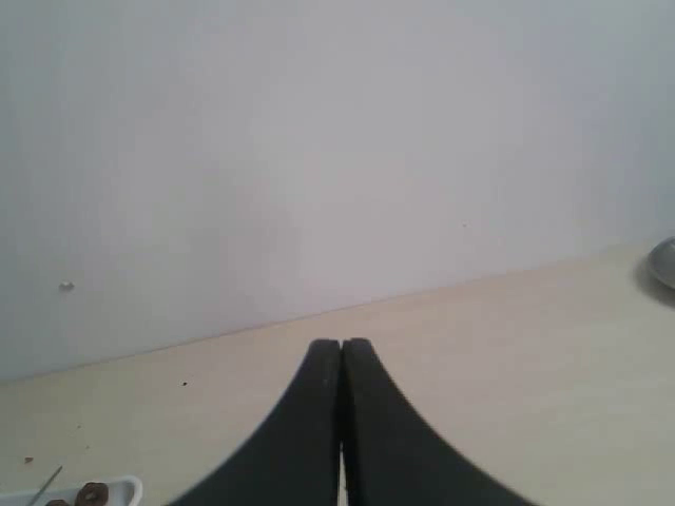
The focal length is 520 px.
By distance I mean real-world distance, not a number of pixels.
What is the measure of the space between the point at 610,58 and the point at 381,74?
0.257 meters

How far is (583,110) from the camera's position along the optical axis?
2.010 feet

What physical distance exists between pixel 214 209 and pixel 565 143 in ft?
1.432

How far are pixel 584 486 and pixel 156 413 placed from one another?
0.413 metres

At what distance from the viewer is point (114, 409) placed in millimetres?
584

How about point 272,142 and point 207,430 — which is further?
point 272,142

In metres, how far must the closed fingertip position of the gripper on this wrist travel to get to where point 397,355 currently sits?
0.448

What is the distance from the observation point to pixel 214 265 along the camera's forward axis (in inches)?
27.02

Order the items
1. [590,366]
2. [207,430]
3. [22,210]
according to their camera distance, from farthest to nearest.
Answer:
[22,210] → [207,430] → [590,366]

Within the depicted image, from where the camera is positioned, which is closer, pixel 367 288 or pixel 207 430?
pixel 207 430

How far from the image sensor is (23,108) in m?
0.607

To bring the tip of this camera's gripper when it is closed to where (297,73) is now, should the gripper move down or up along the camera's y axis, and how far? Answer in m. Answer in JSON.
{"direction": "up", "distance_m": 0.217}

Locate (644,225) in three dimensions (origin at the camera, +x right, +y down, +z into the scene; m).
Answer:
(0.394, -0.012, 0.670)

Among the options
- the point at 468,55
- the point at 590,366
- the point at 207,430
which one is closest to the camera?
the point at 590,366

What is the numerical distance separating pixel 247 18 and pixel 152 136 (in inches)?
6.98

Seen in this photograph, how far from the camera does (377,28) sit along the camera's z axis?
1.892 ft

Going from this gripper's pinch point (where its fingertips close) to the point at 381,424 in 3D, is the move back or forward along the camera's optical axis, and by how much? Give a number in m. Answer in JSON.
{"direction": "back", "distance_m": 0.040}

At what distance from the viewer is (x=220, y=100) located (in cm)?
60.5

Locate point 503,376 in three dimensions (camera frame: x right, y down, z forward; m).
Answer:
(0.154, 0.131, 0.480)

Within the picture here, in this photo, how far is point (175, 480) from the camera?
17.78 inches

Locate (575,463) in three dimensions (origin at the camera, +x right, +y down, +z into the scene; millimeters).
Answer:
(169, 162, 370)

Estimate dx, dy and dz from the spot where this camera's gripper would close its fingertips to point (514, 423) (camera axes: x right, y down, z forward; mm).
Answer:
(142, 118, 301)

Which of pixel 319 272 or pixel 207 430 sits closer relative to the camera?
pixel 207 430

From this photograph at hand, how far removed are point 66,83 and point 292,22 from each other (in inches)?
10.49

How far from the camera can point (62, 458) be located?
523mm

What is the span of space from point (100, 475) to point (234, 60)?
0.443 m

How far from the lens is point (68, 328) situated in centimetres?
72.1
